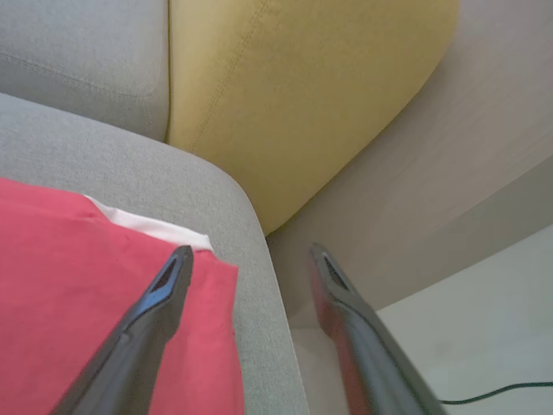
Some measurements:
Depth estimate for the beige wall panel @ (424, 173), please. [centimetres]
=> Along the camera's viewing axis, the beige wall panel @ (424, 173) is 45.1 centimetres out.
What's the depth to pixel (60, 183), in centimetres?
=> The distance between the lens and pixel (60, 183) is 21.1 centimetres.
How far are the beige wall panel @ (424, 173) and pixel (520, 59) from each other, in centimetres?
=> Taking depth into account, the beige wall panel @ (424, 173) and pixel (520, 59) are 17.2 centimetres apart.
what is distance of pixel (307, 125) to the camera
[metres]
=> Pixel (307, 125) sits 0.444 metres from the camera.
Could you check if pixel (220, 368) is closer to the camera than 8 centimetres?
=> Nope
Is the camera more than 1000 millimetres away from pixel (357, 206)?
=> Nope
